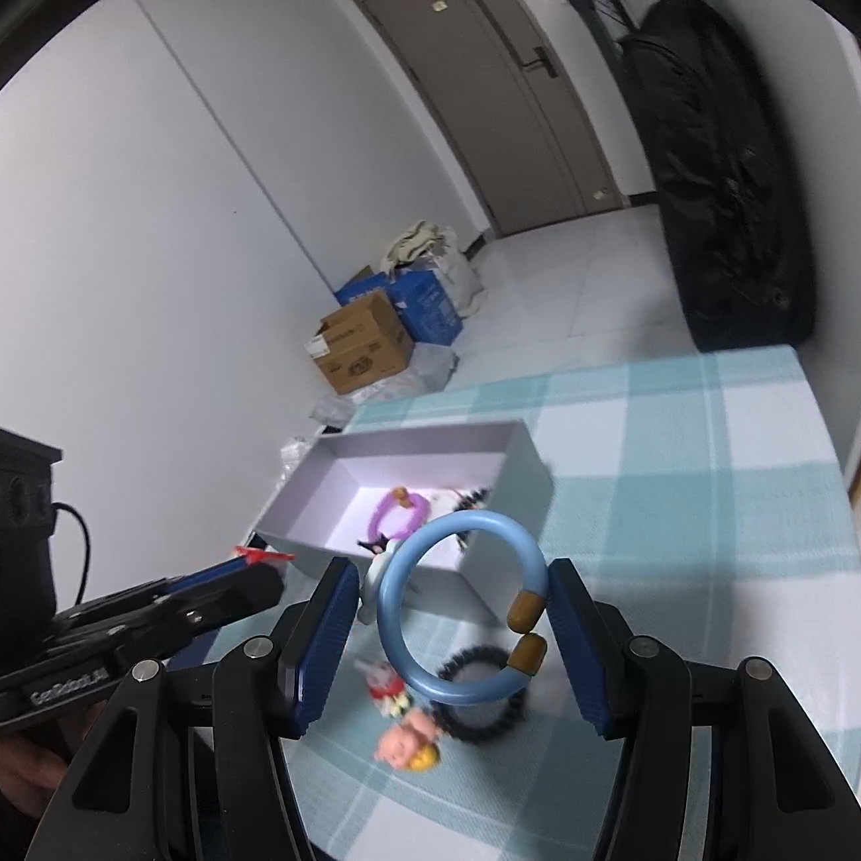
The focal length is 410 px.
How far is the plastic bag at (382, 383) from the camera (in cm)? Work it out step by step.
Actual span ≈ 50.2 cm
Edges: (311, 411), (455, 356)
Span in pixels = √((455 - 311)² + (411 - 356)²) = 154 px
Distance from the camera = focal length × actual span / span in pixels = 410 × 50.2 / 154 = 133.6 cm
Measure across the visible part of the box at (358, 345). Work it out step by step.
Actual span ≈ 29.0 cm
Edges: (320, 369), (400, 321)
Span in pixels = √((400 - 320)² + (369 - 321)²) = 93 px
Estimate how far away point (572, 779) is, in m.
0.13
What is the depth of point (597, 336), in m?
1.12
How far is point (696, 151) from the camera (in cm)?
23.7
